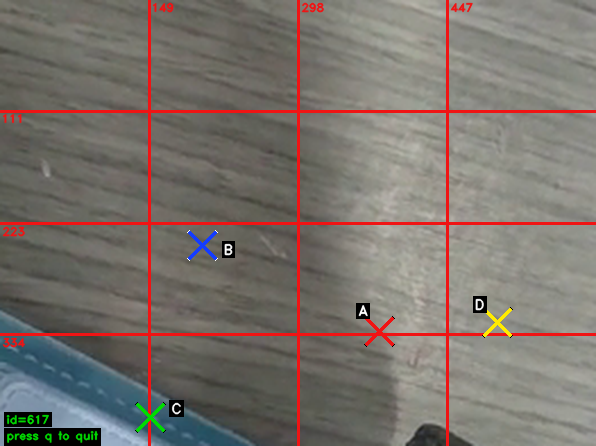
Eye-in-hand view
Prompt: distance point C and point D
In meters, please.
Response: 0.056 m

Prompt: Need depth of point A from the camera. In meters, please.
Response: 0.155 m

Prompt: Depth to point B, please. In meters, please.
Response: 0.146 m

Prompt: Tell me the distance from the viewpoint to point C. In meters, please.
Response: 0.150 m

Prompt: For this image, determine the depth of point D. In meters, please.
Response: 0.158 m

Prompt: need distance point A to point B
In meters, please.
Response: 0.031 m

